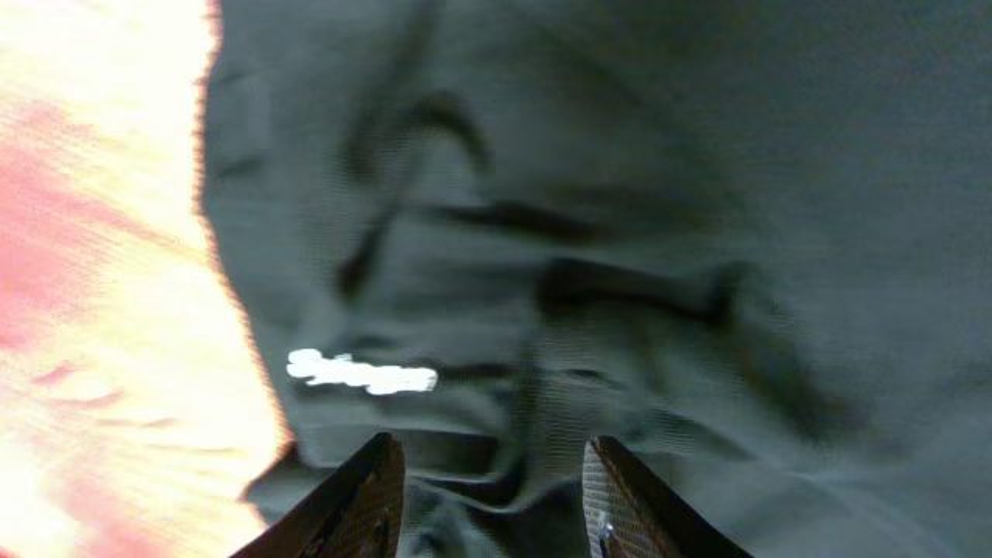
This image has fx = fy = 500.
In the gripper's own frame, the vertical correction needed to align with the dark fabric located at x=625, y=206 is 3.4 cm up.
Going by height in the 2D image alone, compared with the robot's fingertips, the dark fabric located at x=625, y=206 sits higher.
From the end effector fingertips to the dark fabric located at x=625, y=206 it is 7.2 cm.
